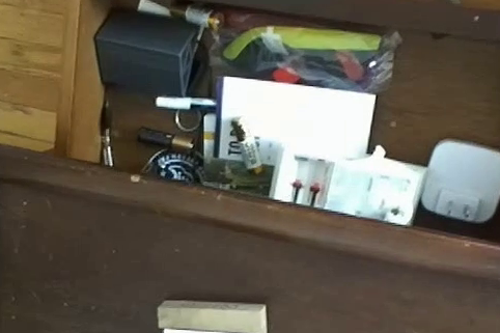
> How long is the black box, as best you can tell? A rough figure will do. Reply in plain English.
Around 0.09 metres long.
